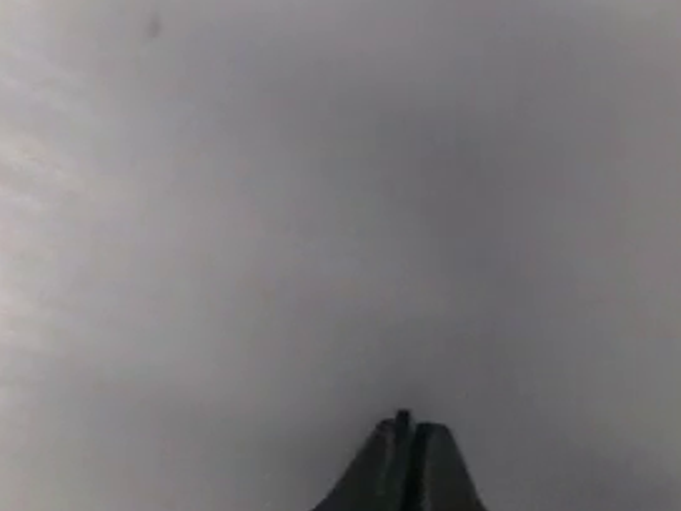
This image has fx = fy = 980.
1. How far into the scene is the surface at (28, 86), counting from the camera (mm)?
Roughly 134 mm from the viewpoint.
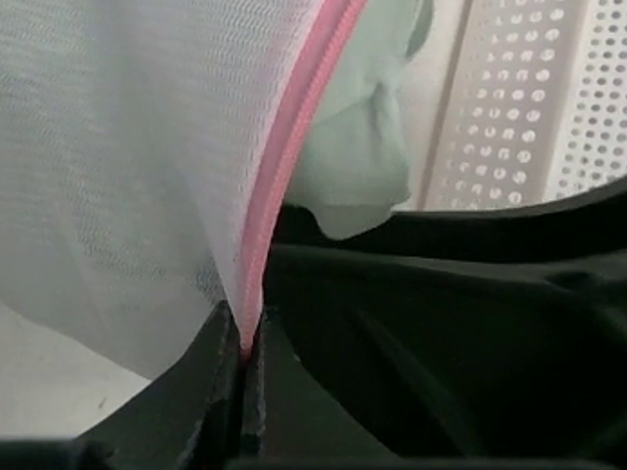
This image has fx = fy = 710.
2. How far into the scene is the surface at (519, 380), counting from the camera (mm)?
Roughly 144 mm from the viewpoint.
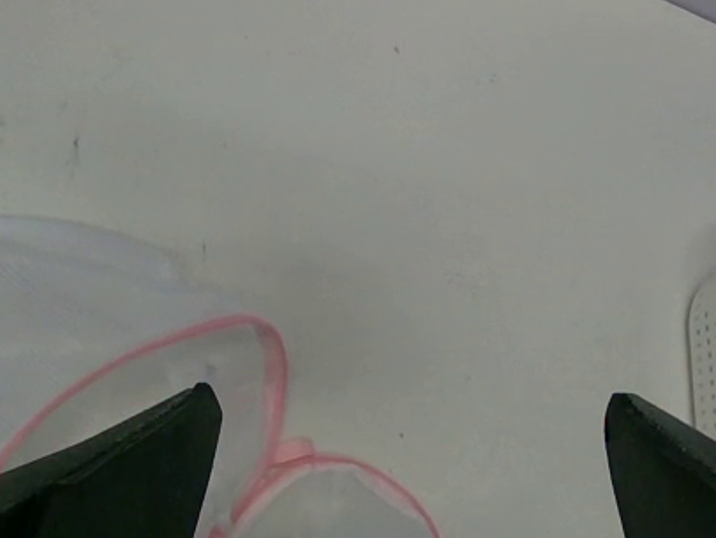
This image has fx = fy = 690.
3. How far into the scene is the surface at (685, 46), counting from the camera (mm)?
Roughly 647 mm from the viewpoint.
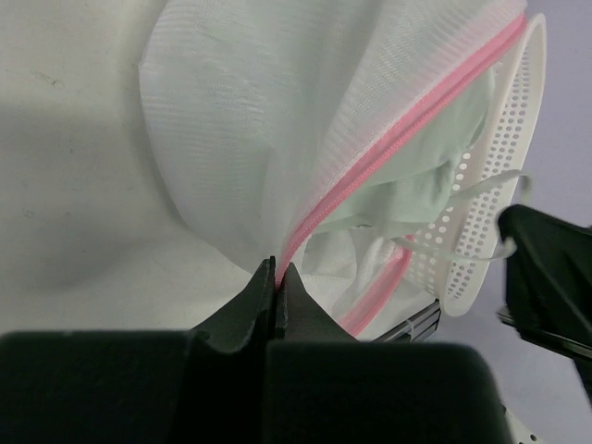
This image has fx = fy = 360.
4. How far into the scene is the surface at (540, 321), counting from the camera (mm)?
Roughly 210 mm from the viewpoint.
